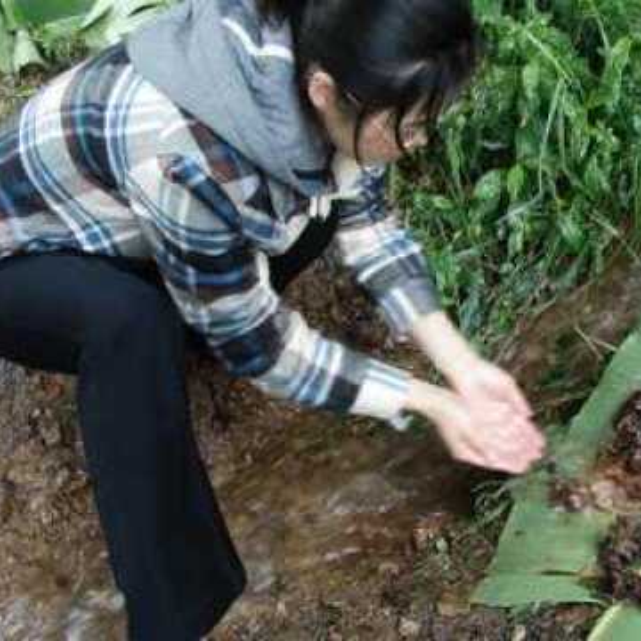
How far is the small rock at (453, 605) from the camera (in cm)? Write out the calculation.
Endpoints: (436, 603), (470, 608)
Real size ≈ 6.2 cm
Apparent size = √((470 − 436)² + (608 − 603)²) = 34 px
Focal length ≈ 1200 px
Depth = focal length × real size / apparent size = 1200 × 6.2 / 34 = 218.8 cm
